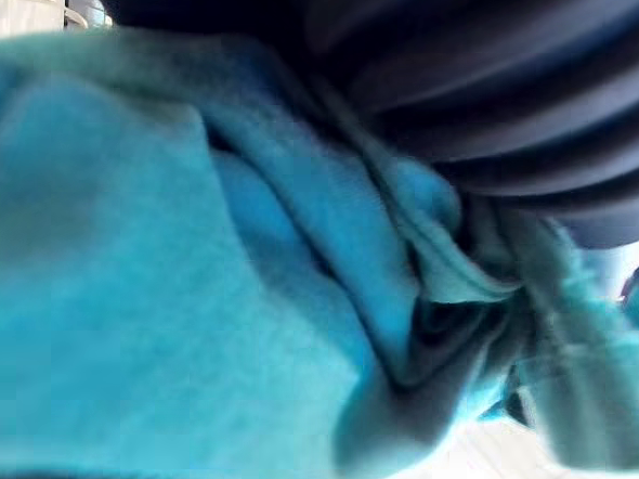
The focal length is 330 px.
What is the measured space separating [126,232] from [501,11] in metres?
0.059

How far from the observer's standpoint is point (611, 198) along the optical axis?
0.199 ft

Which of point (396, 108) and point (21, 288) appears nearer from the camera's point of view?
point (21, 288)

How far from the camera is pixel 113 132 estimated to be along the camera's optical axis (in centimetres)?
4.9

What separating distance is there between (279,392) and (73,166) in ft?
0.149

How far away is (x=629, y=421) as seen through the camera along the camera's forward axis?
0.066 metres

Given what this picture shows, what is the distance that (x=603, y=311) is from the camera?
0.220 feet

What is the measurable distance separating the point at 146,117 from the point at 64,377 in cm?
3.7

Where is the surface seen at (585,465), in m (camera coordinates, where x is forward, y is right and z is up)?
(0.067, 0.059, -0.050)

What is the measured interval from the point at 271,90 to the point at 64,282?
0.045 metres

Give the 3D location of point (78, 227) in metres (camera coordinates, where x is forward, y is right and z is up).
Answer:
(0.043, -0.030, 0.001)

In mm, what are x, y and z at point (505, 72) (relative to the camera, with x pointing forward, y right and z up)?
(51, 29, 26)

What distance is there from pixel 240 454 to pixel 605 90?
0.080 m

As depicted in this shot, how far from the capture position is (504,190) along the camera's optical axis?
64 mm

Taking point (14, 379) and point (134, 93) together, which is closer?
point (14, 379)

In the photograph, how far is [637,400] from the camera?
6.6cm

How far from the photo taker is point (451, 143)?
2.42 inches

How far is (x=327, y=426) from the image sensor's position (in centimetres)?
6.3

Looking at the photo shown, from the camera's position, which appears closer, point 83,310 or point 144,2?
point 83,310

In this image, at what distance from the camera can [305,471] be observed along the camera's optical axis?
0.196ft
